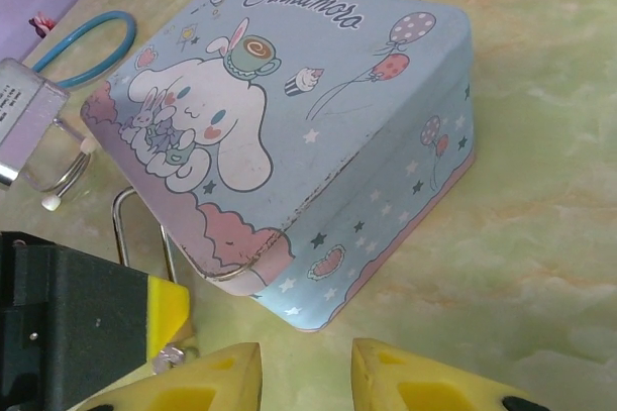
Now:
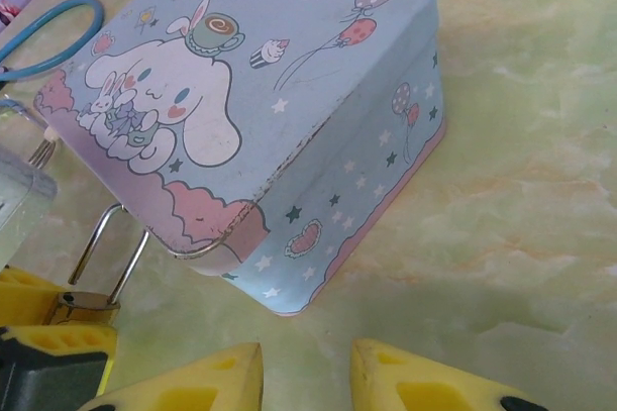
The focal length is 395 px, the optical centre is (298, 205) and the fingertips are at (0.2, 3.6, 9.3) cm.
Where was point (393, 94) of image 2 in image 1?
[422, 127]
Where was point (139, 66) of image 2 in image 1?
[179, 83]
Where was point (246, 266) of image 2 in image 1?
[271, 287]
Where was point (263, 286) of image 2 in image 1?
[285, 305]
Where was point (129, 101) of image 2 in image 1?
[168, 118]
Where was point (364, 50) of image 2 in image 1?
[395, 87]
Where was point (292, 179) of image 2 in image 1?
[319, 209]
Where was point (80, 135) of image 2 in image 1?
[121, 148]
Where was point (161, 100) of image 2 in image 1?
[198, 120]
